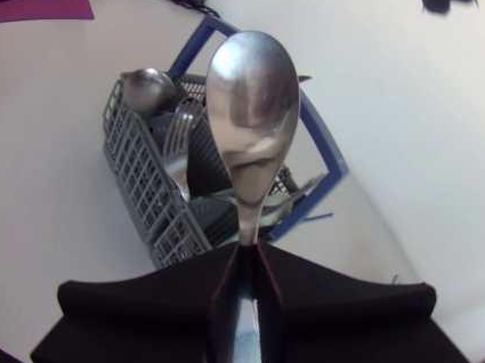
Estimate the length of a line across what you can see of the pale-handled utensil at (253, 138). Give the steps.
Actual size ≈ 3.0 cm
Opposite edges: (213, 138), (292, 138)
Size in the image = 292 − 213 = 79 px
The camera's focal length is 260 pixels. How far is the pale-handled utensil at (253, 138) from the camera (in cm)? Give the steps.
Distance from the camera = focal length × actual size ÷ size in the image = 260 × 3.0 ÷ 79 = 9.9 cm
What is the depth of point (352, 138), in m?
0.72
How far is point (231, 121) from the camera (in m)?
0.10
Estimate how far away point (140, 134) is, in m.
0.22
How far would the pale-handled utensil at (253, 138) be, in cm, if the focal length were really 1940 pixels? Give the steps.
Distance from the camera = focal length × actual size ÷ size in the image = 1940 × 3.0 ÷ 79 = 73.7 cm
